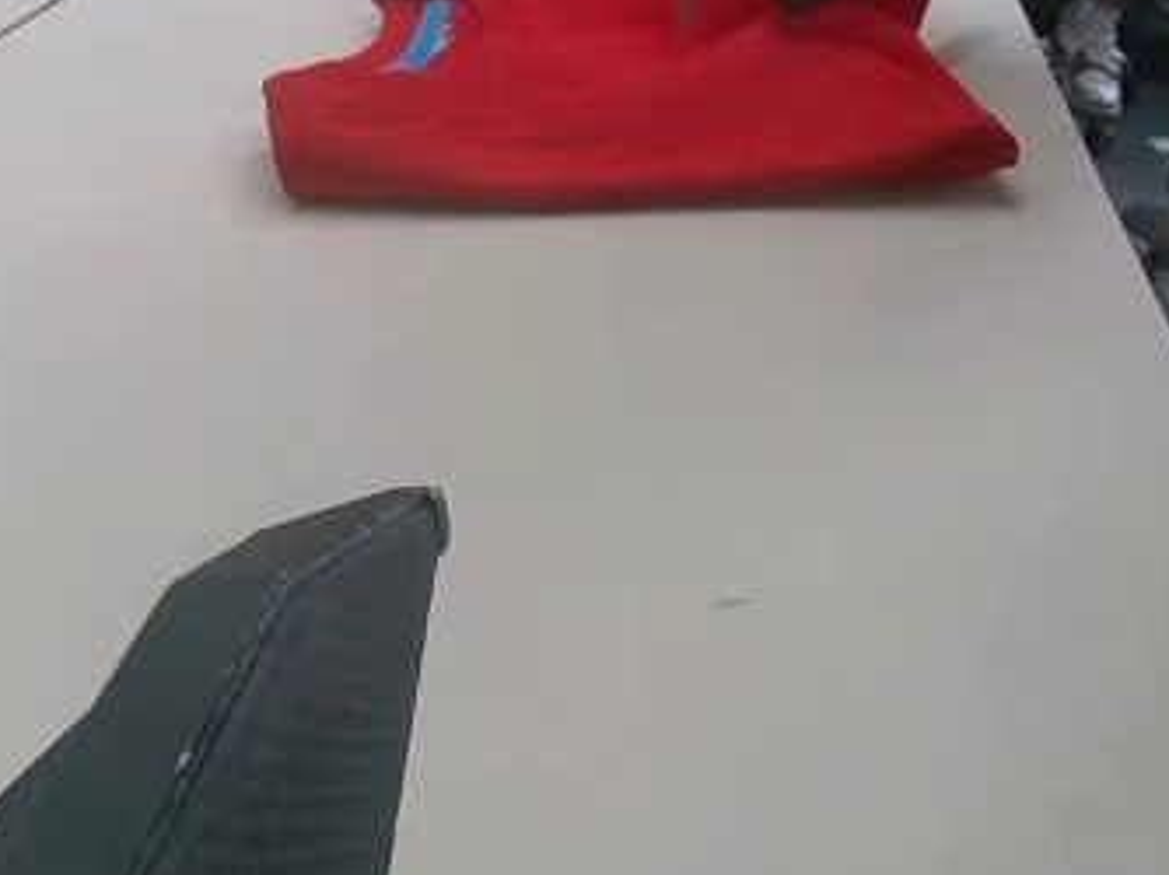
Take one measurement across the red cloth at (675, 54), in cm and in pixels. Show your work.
Real size ≈ 21.5 cm
Edge pixels: (266, 89), (914, 34)
Size in pixels = √((914 − 266)² + (89 − 34)²) = 650 px
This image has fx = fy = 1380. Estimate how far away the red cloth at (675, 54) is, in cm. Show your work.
Depth = focal length × real size ÷ size in pixels = 1380 × 21.5 ÷ 650 = 45.6 cm
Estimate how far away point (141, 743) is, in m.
0.063
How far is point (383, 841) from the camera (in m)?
0.086
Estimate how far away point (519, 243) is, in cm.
37.8
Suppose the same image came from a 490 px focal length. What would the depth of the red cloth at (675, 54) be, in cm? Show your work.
Depth = focal length × real size ÷ size in pixels = 490 × 21.5 ÷ 650 = 16.2 cm
